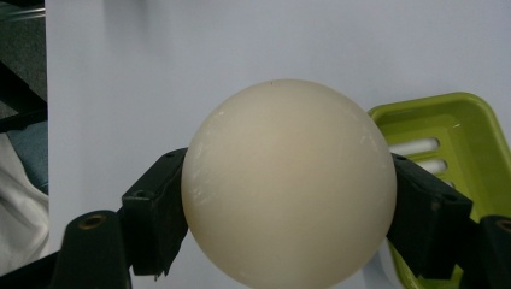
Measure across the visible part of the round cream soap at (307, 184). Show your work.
Real size ≈ 6.2 cm
Endpoints: (182, 184), (394, 184)
Size in the image = 394 − 182 = 212 px
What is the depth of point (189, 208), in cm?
7.5
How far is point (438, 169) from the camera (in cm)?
19.7
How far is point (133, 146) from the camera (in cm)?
21.4
